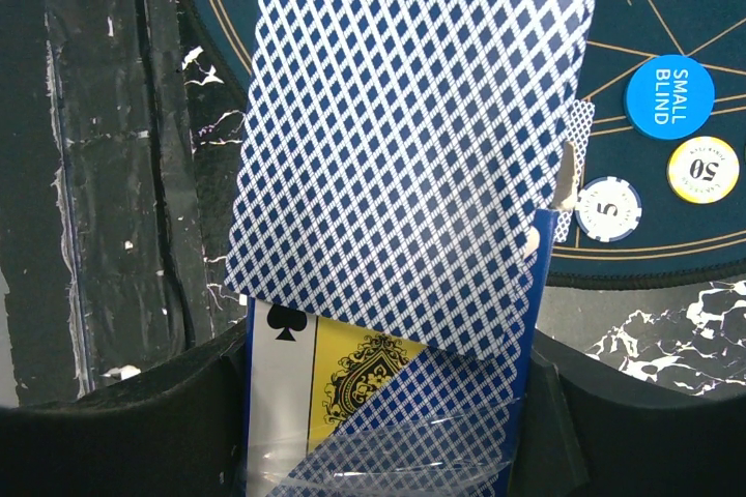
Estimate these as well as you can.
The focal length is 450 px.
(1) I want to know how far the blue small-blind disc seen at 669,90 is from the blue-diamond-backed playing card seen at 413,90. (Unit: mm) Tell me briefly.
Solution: About 247 millimetres.
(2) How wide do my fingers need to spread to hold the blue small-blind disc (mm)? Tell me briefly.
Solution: Roughly 51 millimetres.
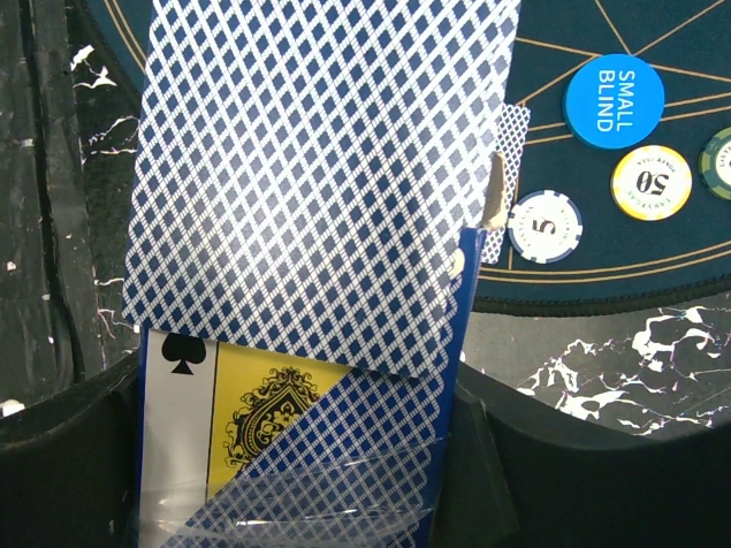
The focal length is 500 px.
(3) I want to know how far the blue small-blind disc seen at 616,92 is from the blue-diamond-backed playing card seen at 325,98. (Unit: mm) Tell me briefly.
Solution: About 249 millimetres.
